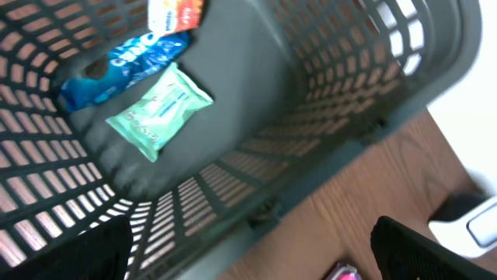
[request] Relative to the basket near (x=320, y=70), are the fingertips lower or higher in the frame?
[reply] lower
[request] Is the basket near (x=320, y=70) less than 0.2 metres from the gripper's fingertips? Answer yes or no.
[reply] no
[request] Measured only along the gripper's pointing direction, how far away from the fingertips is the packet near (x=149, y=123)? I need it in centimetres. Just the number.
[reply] 25.3
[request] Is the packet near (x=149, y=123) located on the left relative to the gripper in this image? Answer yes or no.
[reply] yes
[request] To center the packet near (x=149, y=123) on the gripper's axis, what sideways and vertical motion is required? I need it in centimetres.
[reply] 14.0 left; 6.0 down
